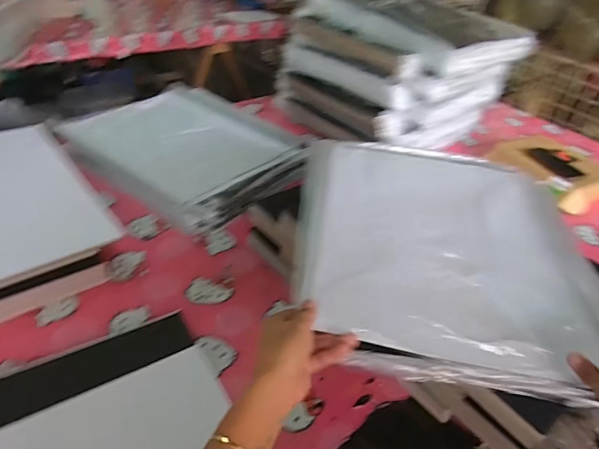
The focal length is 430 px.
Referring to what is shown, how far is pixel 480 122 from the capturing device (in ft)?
5.393

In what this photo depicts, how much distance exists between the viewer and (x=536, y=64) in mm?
1772

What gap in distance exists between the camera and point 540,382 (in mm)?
501

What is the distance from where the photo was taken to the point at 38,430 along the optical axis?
57.8 cm

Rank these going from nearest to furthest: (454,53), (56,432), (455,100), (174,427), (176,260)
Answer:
(56,432), (174,427), (176,260), (454,53), (455,100)

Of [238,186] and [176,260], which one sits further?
[238,186]

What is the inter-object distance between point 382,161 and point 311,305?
48.3cm

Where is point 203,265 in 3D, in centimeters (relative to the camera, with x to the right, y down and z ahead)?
(-19.6, 8.4, 88.8)

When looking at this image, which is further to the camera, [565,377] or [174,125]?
[174,125]

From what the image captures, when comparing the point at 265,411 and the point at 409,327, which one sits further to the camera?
the point at 409,327

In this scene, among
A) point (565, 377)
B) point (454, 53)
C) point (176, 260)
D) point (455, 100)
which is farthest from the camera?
point (455, 100)

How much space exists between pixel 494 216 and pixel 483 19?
0.798 meters

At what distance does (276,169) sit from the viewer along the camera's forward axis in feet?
3.579

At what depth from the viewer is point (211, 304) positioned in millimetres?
797

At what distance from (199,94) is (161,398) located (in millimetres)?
1109

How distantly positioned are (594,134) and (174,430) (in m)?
1.832

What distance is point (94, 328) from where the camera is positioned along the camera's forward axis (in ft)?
2.431

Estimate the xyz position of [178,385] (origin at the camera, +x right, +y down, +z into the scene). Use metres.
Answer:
(-0.189, 0.250, 0.680)

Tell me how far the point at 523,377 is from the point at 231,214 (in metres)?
0.688

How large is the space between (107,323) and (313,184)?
1.417ft

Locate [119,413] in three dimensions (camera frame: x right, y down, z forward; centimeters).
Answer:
(-25.9, 27.4, 63.4)

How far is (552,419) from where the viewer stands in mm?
874

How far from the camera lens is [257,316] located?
2.542ft
